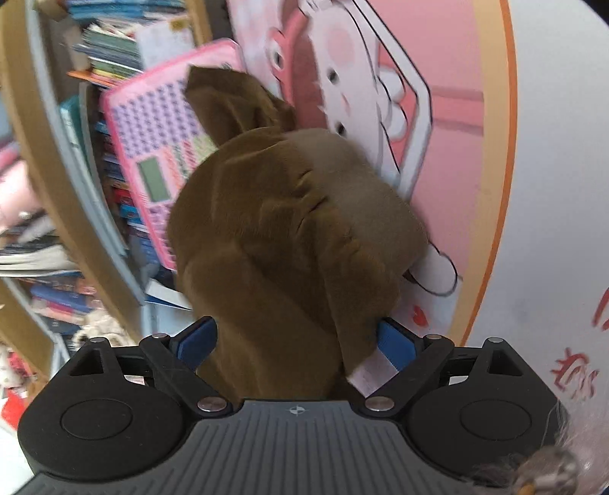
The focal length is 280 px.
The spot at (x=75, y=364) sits 61 mm from the camera.
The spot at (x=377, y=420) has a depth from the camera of 51 mm.
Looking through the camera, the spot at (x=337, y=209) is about 140 mm away.
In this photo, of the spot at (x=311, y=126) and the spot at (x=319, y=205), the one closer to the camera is the spot at (x=319, y=205).
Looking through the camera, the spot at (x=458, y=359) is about 75 mm away.
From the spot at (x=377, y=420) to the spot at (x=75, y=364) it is 83 mm.
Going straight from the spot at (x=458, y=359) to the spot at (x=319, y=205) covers 97 mm.
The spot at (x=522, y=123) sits 66 mm from the camera.
